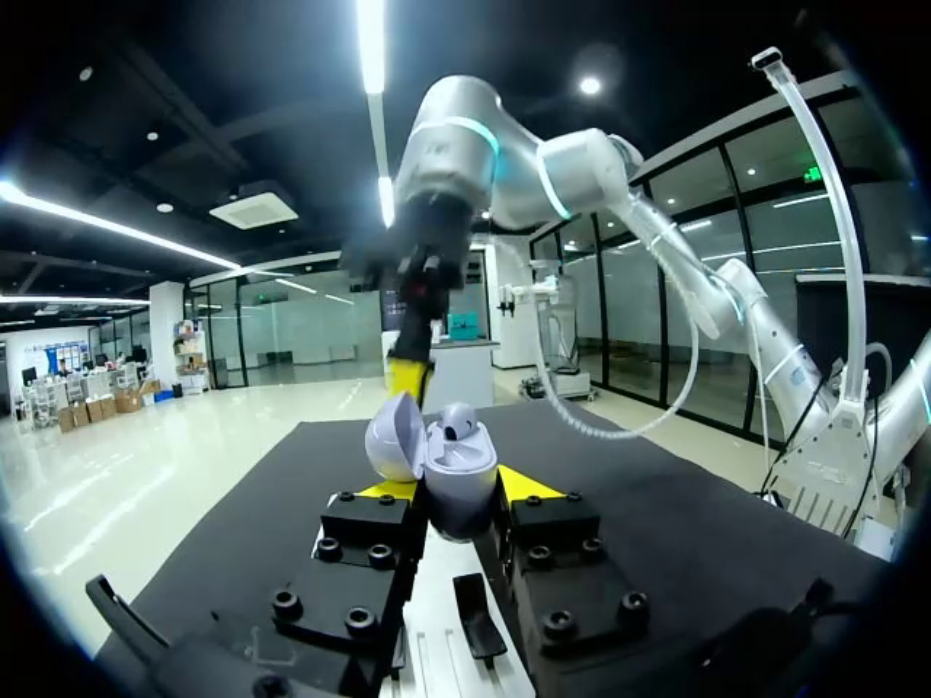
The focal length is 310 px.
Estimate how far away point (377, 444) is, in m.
0.106
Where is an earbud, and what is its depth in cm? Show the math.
Pixel: (457, 418)
Edge pixels: (458, 403), (458, 439)
Size in the image = 439 - 403 = 36 px
Actual size ≈ 1.6 cm
Depth = focal length × actual size / size in the image = 310 × 1.6 / 36 = 13.8 cm
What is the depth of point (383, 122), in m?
1.713
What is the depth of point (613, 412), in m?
2.607
